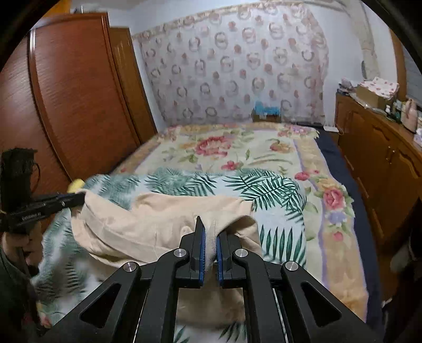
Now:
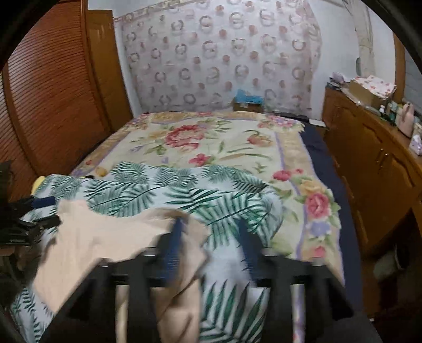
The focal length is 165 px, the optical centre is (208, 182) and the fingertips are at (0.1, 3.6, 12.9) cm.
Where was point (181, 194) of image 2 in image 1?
[236, 180]
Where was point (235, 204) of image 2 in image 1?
[274, 184]
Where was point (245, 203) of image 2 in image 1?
[281, 183]
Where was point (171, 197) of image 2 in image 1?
[229, 182]
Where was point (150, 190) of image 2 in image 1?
[210, 179]
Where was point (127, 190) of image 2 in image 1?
[190, 180]
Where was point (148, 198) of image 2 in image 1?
[210, 184]
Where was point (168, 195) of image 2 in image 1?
[227, 181]
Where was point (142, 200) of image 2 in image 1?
[205, 186]
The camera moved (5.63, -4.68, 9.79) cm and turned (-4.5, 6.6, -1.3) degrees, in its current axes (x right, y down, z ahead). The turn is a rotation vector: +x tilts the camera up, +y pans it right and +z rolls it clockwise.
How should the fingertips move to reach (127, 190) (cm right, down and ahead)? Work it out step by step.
Match in image 1: (190, 180)
Lens distortion: too large to triangulate
Depth ≈ 22.1 cm
Right of the camera ≈ -12.0 cm
Down from the camera ≈ 1.2 cm
From the fingertips = (right, down, depth) - fingertips = (-12.0, 1.2, 22.1) - (0.1, 3.6, 12.9) = (-12.1, -2.4, 9.2) cm
Between the fingers? no
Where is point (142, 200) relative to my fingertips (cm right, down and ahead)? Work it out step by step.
Match in image 1: (205, 186)
Lens distortion: too large to triangulate
Depth ≈ 20.3 cm
Right of the camera ≈ -8.8 cm
Down from the camera ≈ 2.5 cm
From the fingertips = (right, down, depth) - fingertips = (-8.8, 2.5, 20.3) - (0.1, 3.6, 12.9) = (-8.9, -1.1, 7.4) cm
Between the fingers? no
